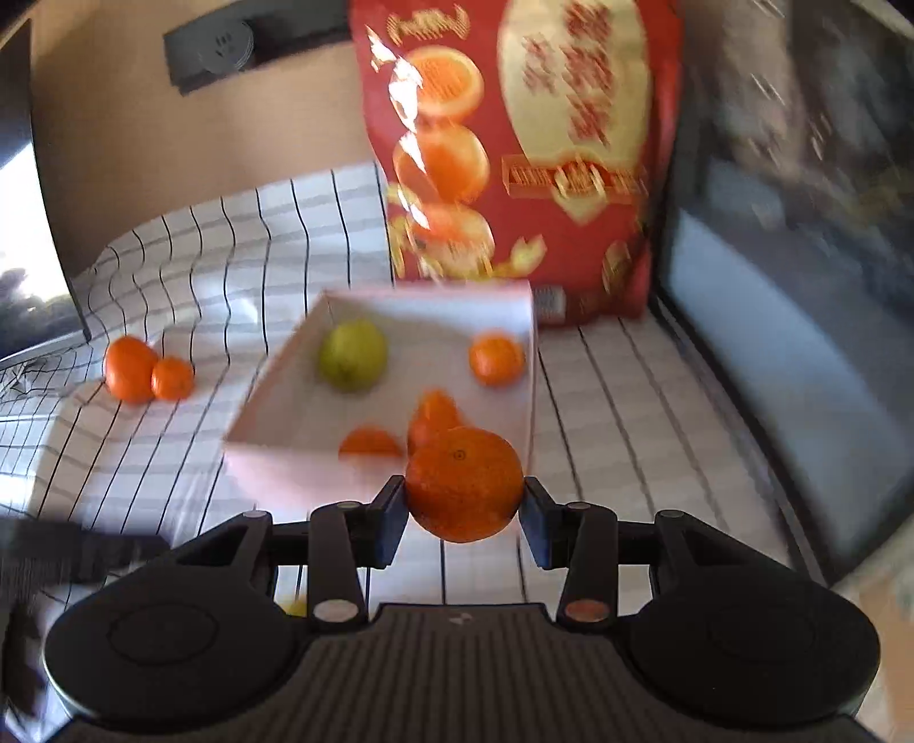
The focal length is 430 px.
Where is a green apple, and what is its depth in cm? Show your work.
Location: (353, 349)
Edge pixels: (352, 320), (352, 391)
Span in pixels = 391 - 320 = 71 px
Actual span ≈ 6.0 cm
Distance from the camera = focal length × actual span / span in pixels = 430 × 6.0 / 71 = 36.3 cm
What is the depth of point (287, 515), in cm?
28.2
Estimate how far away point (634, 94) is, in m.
0.254
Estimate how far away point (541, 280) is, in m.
0.362
